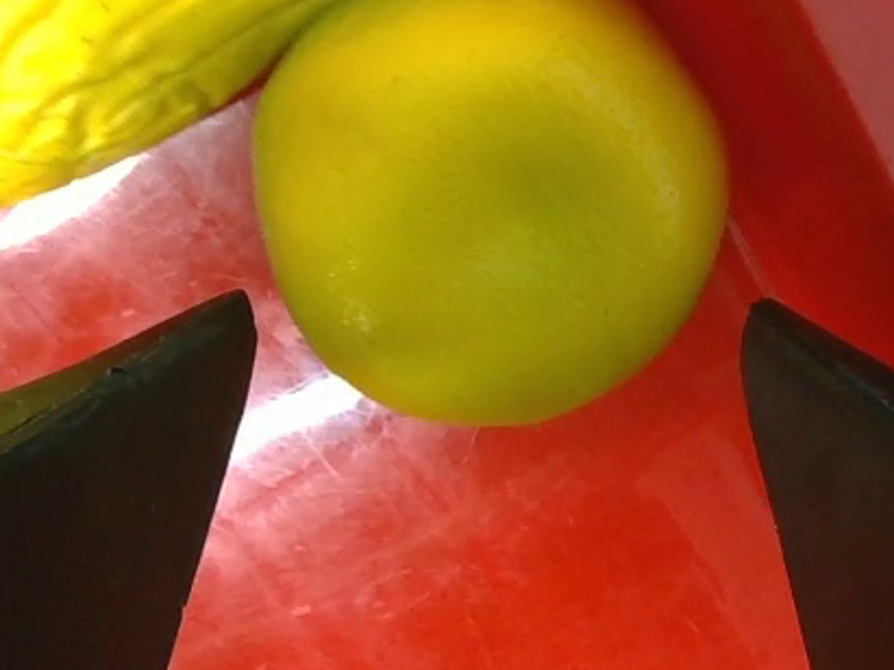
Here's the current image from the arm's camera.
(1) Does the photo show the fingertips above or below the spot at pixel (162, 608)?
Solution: above
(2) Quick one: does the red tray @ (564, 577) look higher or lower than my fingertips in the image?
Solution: lower
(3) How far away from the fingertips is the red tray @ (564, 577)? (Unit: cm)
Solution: about 8.5 centimetres
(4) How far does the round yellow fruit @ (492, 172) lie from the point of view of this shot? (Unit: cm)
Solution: about 11.3 centimetres
